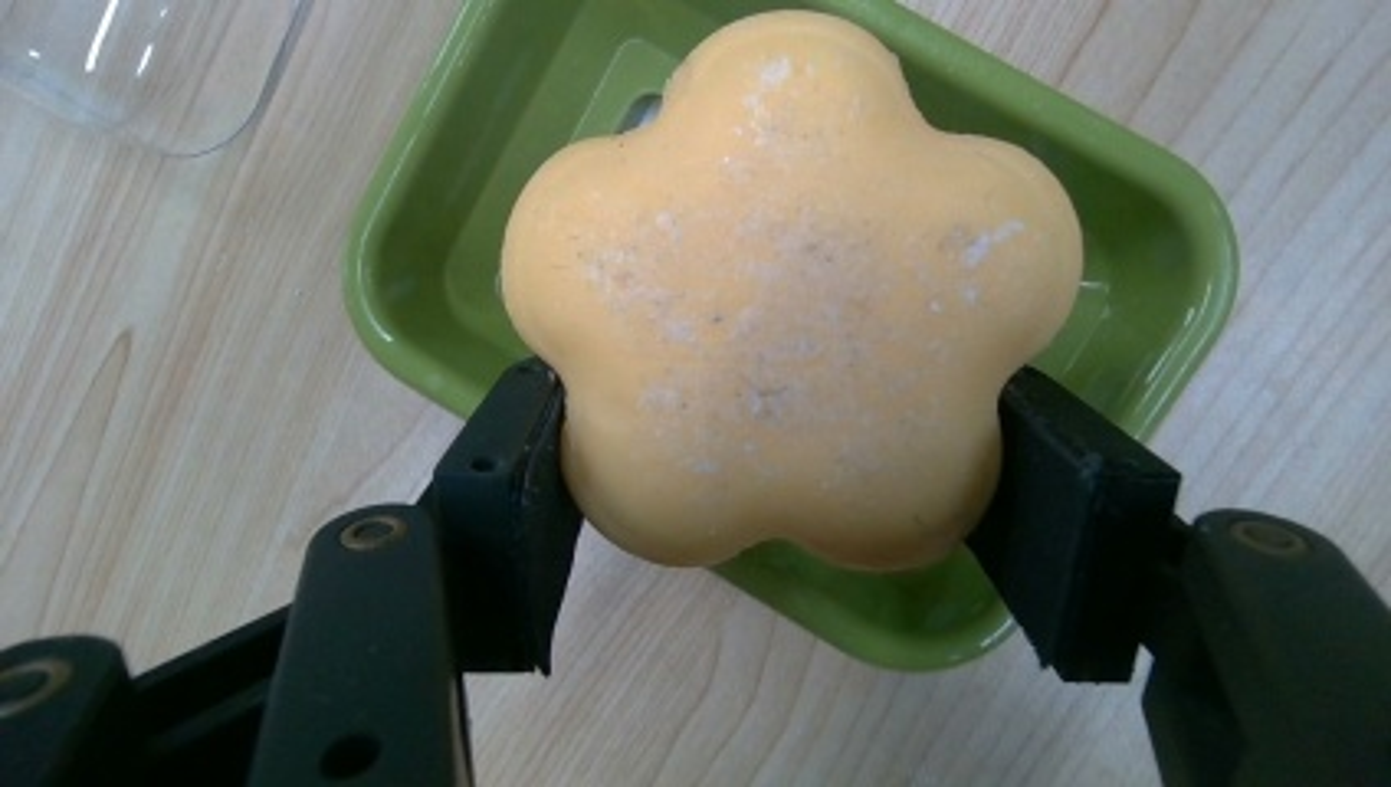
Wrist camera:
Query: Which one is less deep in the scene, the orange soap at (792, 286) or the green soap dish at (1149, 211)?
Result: the orange soap
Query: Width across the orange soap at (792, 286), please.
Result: around 5.4cm
